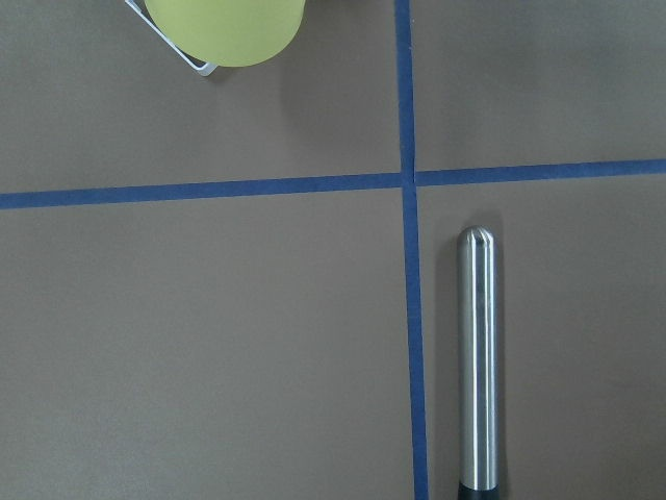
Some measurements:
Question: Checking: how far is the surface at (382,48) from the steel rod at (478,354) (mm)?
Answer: It comes to 212 millimetres.

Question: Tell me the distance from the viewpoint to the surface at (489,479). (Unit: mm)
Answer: Approximately 328 millimetres.

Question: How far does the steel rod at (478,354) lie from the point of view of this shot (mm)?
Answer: That's 326 millimetres.

